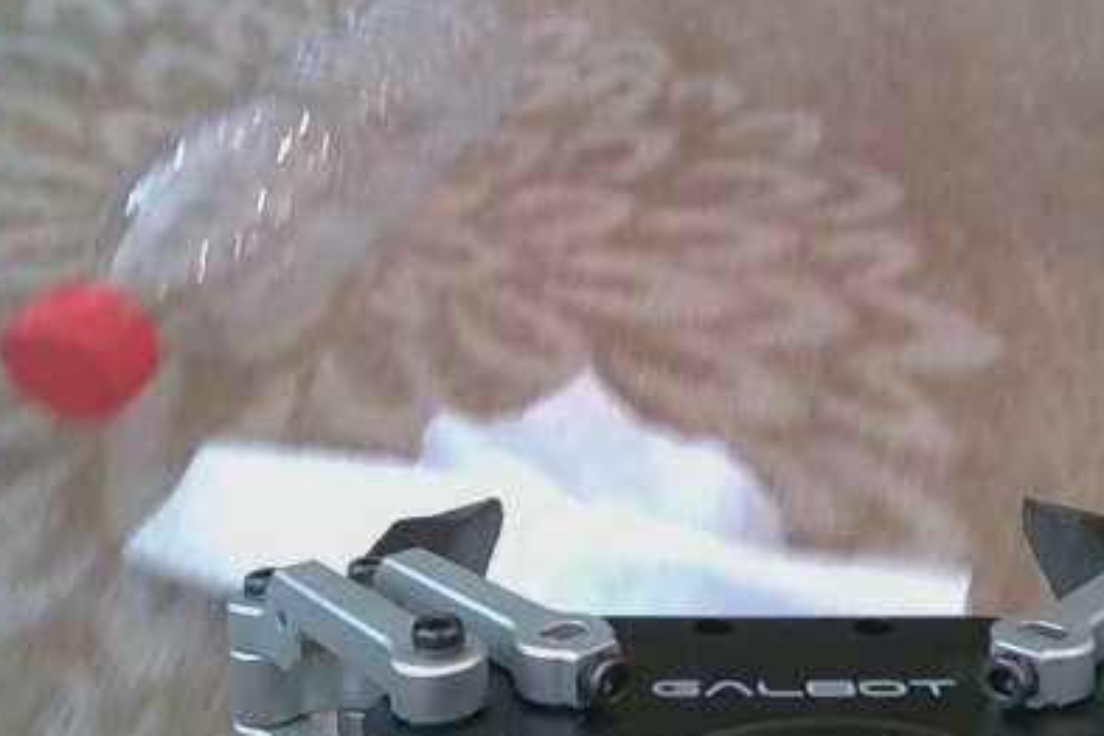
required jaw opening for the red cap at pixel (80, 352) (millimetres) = 33
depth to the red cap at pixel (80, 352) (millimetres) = 255
